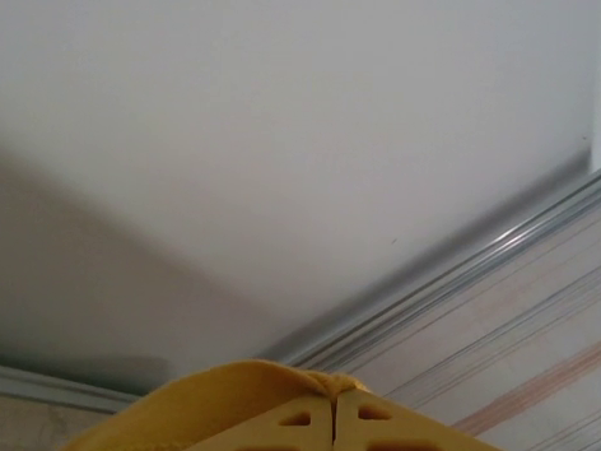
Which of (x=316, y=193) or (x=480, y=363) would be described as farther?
(x=480, y=363)

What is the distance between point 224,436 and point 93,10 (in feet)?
1.55

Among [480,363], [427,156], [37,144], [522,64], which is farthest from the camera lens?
[480,363]

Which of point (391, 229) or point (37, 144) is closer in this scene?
point (37, 144)

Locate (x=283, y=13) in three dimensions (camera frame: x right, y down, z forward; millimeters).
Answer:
(-17, -218, 514)

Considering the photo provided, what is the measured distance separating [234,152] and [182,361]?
19.74 inches

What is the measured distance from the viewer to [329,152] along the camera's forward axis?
2.246 feet

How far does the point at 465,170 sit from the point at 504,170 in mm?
92

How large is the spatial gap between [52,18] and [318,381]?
0.47 metres

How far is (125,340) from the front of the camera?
0.84m

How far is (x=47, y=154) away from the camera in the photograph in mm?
544

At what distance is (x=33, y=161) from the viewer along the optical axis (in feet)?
1.78

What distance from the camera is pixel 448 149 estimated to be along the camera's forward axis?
2.513ft

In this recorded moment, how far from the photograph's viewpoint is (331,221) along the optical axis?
0.80 meters

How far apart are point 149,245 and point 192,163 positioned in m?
0.15

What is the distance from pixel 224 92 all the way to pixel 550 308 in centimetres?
66.4

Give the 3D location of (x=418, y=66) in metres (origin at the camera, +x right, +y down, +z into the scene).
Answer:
(0.150, -0.201, 0.625)

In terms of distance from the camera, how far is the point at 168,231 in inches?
27.11

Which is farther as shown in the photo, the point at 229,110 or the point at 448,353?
the point at 448,353

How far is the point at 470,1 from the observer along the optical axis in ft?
1.89

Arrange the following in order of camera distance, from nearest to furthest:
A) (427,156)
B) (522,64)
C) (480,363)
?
(522,64) → (427,156) → (480,363)

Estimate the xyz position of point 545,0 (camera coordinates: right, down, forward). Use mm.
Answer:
(310, -284, 609)

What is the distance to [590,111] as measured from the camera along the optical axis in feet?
2.65
